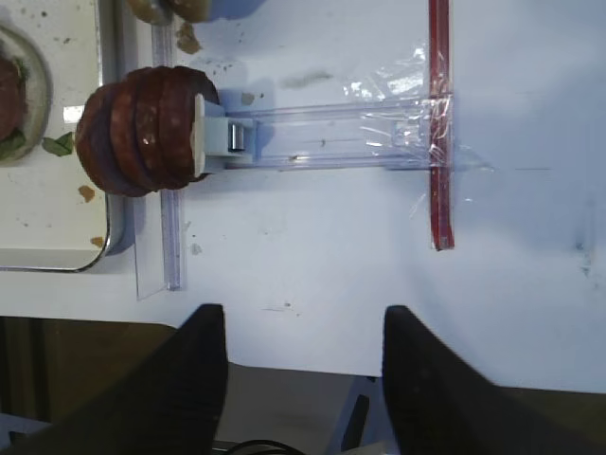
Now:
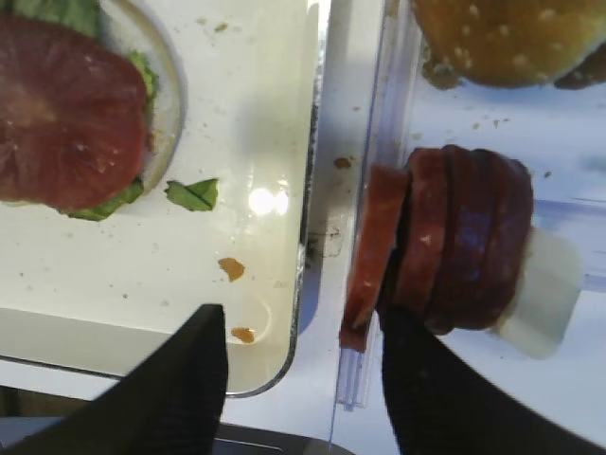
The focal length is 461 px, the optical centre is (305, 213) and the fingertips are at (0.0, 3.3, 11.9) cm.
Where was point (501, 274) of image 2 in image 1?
[171, 123]
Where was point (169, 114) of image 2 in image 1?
[36, 90]
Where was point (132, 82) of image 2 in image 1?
[9, 70]
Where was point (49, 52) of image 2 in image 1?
out of view
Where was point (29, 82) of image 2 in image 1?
out of view
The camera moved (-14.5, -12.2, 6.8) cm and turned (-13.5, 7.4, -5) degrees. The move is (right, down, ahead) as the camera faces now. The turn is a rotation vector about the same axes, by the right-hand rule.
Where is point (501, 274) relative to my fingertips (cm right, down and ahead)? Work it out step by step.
In image 1: (171, 123)
Lens distortion: small
Without the rotation = (171, 123) rotated by (13.5, -7.4, 5) degrees = (103, -22)
Parallax in x = 103 − 501 = -398 px
Pixels from centre = 103 − 305 = -202 px
Depth = (focal length × move right − pixels from centre × move ahead) / parallax = (461 × (-14.5) − (-202) × 6.8) / (-398) = (-6684.5 − (-1373.6)) / (-398) = -5310.9 / (-398) = 13.3 cm
Right of the camera = (x − centre x) × depth / focal length = (501 − 305) × 13.3 / 461 = 5.7 cm
Down from the camera = (y − centre y) × depth / focal length = (274 − 213) × 13.3 / 461 = 1.8 cm
Offset = (right, down, depth) − fingertips = (5.7, 1.8, 13.3) − (0.0, 3.3, 11.9) = (5.7, -1.5, 1.4) cm
Between the fingers? no
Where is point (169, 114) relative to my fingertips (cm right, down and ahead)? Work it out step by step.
In image 1: (36, 90)
Lens distortion: small
Without the rotation = (36, 90) rotated by (13.5, -7.4, 5) degrees = (-68, -88)
Parallax in x = -68 − 169 = -237 px
Pixels from centre = -68 − 305 = -373 px
Depth = (focal length × move right − pixels from centre × move ahead) / parallax = (461 × (-14.5) − (-373) × 6.8) / (-237) = (-6684.5 − (-2536.4)) / (-237) = -4148.1 / (-237) = 17.5 cm
Right of the camera = (x − centre x) × depth / focal length = (169 − 305) × 17.5 / 461 = -5.2 cm
Down from the camera = (y − centre y) × depth / focal length = (114 − 213) × 17.5 / 461 = -3.8 cm
Offset = (right, down, depth) − fingertips = (-5.2, -3.8, 17.5) − (0.0, 3.3, 11.9) = (-5.2, -7.1, 5.6) cm
Between the fingers? no
